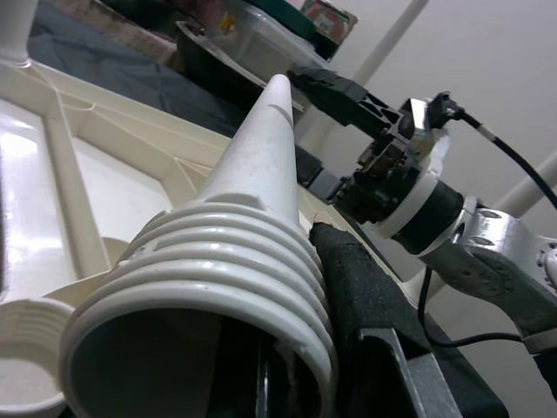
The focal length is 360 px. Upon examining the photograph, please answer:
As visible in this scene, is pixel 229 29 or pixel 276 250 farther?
pixel 229 29

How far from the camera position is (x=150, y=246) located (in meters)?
0.065

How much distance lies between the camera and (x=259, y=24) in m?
0.829

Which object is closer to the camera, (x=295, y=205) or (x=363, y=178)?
(x=295, y=205)

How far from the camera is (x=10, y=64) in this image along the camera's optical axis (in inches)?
12.53

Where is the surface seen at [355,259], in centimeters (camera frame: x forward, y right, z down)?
(7.3, 1.6, 1.0)

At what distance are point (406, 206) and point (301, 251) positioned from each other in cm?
18.8

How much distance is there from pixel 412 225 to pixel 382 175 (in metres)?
0.041

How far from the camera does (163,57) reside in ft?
3.251

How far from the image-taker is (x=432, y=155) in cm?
23.2

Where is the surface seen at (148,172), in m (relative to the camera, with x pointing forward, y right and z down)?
(0.378, -0.141, -0.040)

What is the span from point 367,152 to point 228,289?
0.205m

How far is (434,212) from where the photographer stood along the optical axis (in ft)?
0.776

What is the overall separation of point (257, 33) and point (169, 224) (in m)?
0.881

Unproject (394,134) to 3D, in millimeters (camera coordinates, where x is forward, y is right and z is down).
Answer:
(231, 76, -50)

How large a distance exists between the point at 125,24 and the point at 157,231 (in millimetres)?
1114

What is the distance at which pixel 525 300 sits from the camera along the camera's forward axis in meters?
0.240

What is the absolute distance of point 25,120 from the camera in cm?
32.1

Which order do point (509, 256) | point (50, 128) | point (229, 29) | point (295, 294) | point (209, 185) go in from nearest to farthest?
point (295, 294) → point (209, 185) → point (509, 256) → point (50, 128) → point (229, 29)

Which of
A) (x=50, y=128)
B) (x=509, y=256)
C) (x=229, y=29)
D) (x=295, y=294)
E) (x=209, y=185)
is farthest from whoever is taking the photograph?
(x=229, y=29)

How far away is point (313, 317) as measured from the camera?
2.33 inches

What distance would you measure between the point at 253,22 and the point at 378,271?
878 millimetres

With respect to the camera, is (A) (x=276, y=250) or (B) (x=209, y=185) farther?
(B) (x=209, y=185)
